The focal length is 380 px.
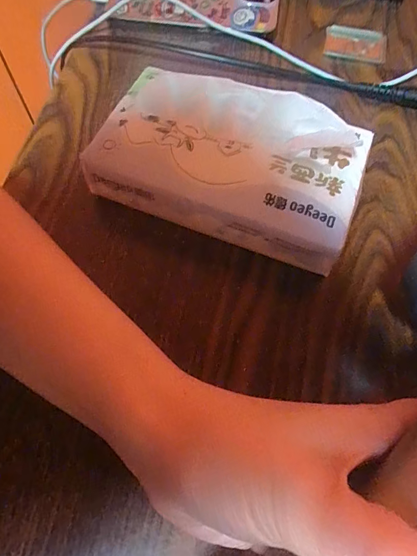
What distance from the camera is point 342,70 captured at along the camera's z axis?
29.2 cm

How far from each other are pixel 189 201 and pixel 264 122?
63mm

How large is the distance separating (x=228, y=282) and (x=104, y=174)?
9.2 cm

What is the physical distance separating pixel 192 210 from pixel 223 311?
5.8cm

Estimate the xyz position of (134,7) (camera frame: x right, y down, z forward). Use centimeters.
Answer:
(-5.5, -20.1, 28.7)

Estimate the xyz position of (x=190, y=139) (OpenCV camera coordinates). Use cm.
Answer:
(-1.0, -7.4, 20.6)

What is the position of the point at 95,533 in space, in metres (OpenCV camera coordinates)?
(-0.049, 0.112, 0.168)

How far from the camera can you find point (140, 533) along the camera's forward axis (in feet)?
0.554

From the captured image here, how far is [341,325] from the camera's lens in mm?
214

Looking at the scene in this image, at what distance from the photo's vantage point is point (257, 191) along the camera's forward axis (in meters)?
0.197

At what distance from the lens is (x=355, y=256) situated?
22.9 cm

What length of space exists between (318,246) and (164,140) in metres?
0.098

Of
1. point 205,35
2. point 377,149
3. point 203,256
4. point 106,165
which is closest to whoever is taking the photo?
point 106,165

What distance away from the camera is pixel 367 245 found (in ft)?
0.762

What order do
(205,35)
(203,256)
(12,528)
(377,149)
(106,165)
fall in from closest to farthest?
(12,528), (106,165), (203,256), (377,149), (205,35)

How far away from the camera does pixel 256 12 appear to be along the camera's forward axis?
297mm

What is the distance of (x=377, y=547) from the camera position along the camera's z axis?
85 mm

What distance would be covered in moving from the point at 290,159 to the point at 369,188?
0.244ft

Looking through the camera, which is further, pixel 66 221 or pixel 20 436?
pixel 66 221

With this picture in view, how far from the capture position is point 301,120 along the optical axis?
0.710 feet

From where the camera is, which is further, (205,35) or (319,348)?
(205,35)

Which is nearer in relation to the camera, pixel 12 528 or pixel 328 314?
pixel 12 528

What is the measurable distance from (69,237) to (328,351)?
0.542ft
